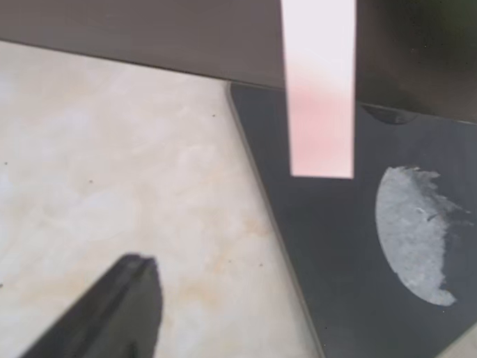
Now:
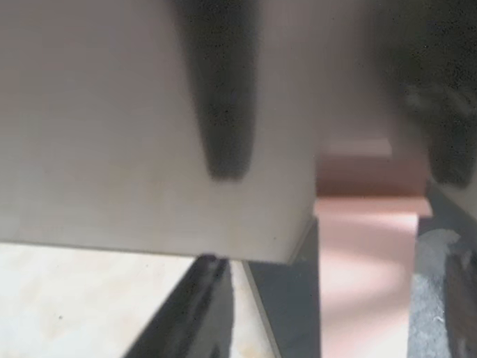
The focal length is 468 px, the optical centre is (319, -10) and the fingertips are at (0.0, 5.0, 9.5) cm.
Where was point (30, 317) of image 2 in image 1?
[66, 179]
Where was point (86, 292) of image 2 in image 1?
[111, 163]
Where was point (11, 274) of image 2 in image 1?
[50, 145]
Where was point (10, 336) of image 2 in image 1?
[49, 192]
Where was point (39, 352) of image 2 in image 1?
[73, 206]
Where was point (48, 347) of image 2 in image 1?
[81, 203]
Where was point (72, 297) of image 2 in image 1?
[100, 166]
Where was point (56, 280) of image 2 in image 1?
[86, 152]
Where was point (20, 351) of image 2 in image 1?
[58, 204]
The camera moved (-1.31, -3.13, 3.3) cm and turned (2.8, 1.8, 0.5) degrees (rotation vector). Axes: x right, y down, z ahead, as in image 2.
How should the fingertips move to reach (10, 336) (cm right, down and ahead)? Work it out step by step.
Match in image 1: (49, 192)
Lens distortion: small
Corrected for the turn = (49, 192) rotated by (-2.8, -1.8, -0.5) degrees = (24, 227)
Shift in y = 227 - 336 = -109 px
Pixels from centre = 227 - (-10) = 237 px
Depth = (focal length × move down - pixels from centre × move ahead) / shift = (468 × (-3.13) - 237 × 3.3) / (-109) = (-1464.84 - 782.1) / (-109) = -2246.94 / (-109) = 20.6 cm
Right of the camera ≈ -13.7 cm
Down from the camera ≈ 14.3 cm
From the fingertips = (right, down, depth) - fingertips = (-13.7, 14.3, 20.6) - (0.0, 5.0, 9.5) = (-13.7, 9.3, 11.1) cm
Between the fingers? no
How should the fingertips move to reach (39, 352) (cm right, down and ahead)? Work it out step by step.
Match in image 1: (73, 206)
Lens distortion: small
Corrected for the turn = (73, 206) rotated by (-2.8, -1.8, -0.5) degrees = (50, 241)
Shift in y = 241 - 352 = -111 px
Pixels from centre = 241 - (-10) = 251 px
Depth = (focal length × move down - pixels from centre × move ahead) / shift = (468 × (-3.13) - 251 × 3.3) / (-111) = (-1464.84 - 828.3) / (-111) = -2293.14 / (-111) = 20.7 cm
Right of the camera ≈ -12.5 cm
Down from the camera ≈ 15.0 cm
From the fingertips = (right, down, depth) - fingertips = (-12.5, 15.0, 20.7) - (0.0, 5.0, 9.5) = (-12.5, 10.0, 11.2) cm
Between the fingers? no
